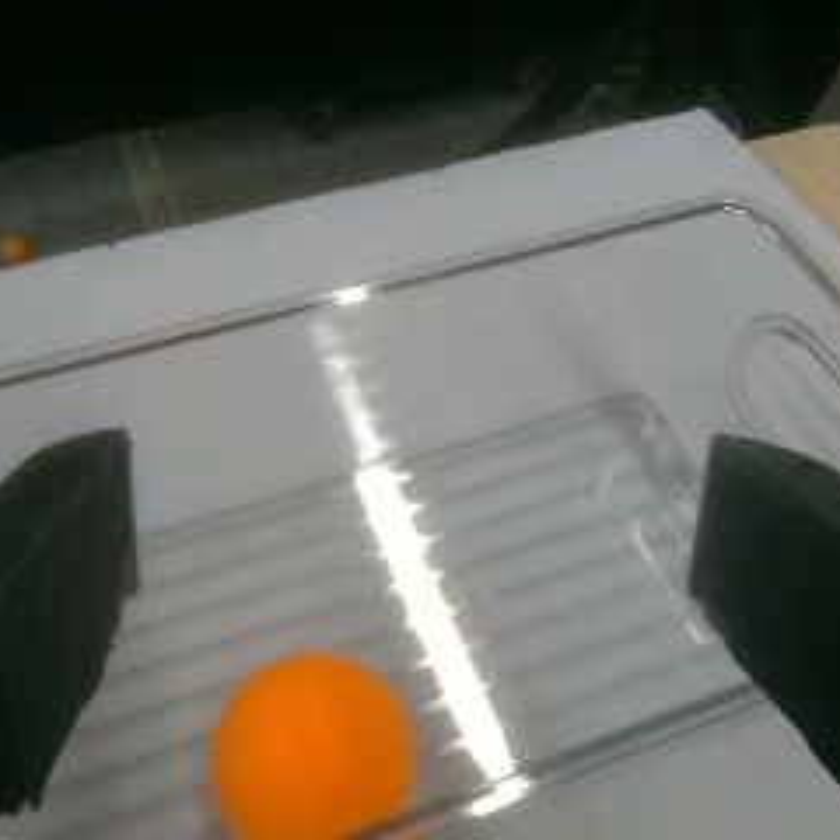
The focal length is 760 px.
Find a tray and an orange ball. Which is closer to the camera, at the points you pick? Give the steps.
Tray: pixel (421, 435), depth ≈ 22.1 cm
Orange ball: pixel (313, 740), depth ≈ 14.3 cm
Compare the depths: 14.3 < 22.1
Closer: orange ball
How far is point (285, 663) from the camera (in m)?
0.151
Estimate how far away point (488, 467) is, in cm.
21.7
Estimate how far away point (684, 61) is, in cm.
122.1
